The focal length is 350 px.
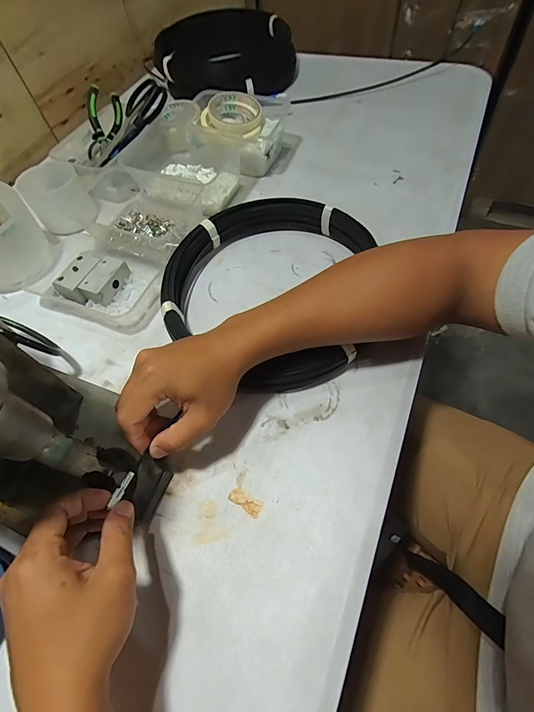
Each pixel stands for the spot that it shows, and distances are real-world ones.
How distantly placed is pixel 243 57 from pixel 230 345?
30.42 inches

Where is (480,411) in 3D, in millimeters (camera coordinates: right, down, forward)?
(655, 170, 1073)

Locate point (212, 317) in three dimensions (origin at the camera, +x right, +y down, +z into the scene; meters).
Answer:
(-0.070, -0.049, 0.445)

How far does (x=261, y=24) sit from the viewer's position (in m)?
0.72

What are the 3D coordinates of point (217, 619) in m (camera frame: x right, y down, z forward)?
(-0.040, 0.214, 0.284)

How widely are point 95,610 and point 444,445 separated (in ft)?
1.38

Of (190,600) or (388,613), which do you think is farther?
(388,613)

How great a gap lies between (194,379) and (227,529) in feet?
0.47

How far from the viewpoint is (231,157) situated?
0.56m

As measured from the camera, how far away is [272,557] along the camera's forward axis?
0.30m

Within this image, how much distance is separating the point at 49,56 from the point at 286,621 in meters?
1.06

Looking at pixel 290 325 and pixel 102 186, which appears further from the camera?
pixel 102 186

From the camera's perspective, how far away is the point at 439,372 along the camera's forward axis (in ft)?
3.69

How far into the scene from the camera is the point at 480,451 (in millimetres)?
445

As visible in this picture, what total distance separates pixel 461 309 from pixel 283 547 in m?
0.27

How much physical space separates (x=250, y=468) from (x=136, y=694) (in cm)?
18.6

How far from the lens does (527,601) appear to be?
0.30 m

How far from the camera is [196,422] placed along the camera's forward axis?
0.30 m

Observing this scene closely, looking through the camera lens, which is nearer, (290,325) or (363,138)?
(290,325)

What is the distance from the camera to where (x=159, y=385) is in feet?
0.93

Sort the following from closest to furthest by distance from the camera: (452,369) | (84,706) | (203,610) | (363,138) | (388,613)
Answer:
(84,706), (203,610), (388,613), (363,138), (452,369)

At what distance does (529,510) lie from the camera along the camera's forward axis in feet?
1.27

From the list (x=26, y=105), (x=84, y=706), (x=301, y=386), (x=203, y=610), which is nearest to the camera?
(x=84, y=706)
